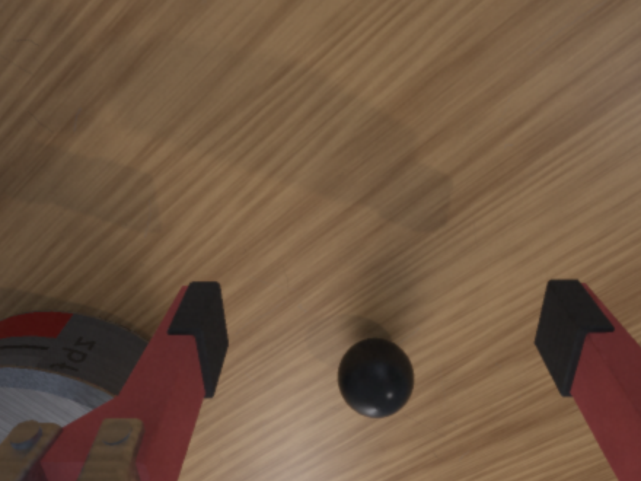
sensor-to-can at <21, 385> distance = 0.154 meters
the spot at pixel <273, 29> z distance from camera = 0.130 meters
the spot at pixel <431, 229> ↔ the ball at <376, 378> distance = 0.052 meters
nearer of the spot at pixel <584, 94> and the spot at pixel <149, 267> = The spot at pixel <584, 94>
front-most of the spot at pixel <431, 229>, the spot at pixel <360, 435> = The spot at pixel <431, 229>
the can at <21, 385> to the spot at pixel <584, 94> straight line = 0.185 meters
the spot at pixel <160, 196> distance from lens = 0.157 meters
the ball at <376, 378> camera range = 0.163 meters
